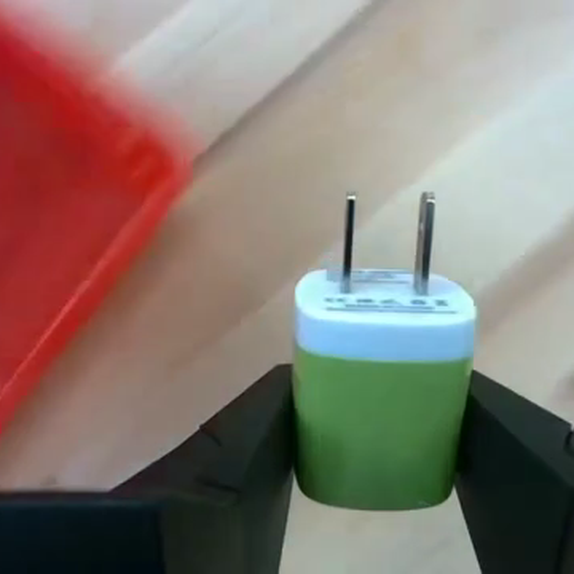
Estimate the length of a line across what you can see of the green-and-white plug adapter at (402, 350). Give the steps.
Actual size: about 2.7 cm
Edge pixels: (296, 346), (473, 354)
Apparent size = sqrt((473 - 296)^2 + (354 - 346)^2) = 177 px
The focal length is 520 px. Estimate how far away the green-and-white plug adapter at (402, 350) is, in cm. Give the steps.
Distance from the camera = focal length * actual size / apparent size = 520 * 2.7 / 177 = 7.9 cm
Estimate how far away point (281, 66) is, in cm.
16.3
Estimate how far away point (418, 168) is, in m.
0.170
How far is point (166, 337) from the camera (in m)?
0.167
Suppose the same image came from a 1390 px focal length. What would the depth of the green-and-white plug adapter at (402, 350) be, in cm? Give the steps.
Distance from the camera = focal length * actual size / apparent size = 1390 * 2.7 / 177 = 21.2 cm
